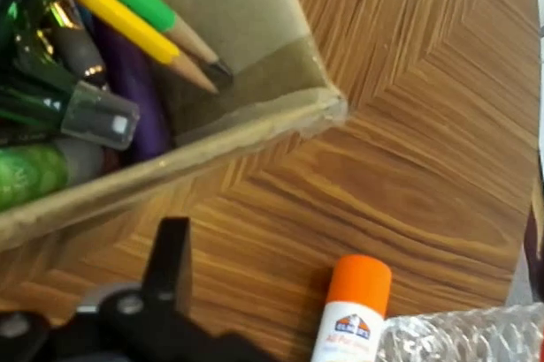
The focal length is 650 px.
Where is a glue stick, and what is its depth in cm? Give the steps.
Pixel: (356, 291)
Endpoints: (322, 316), (381, 331)
Size in pixels = sqrt((381 - 322)^2 + (331 - 316)^2) = 61 px
True size ≈ 2.5 cm
Depth = focal length * true size / size in pixels = 650 * 2.5 / 61 = 26.6 cm
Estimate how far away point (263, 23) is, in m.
0.188
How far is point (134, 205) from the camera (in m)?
0.250
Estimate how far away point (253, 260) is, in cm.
27.9
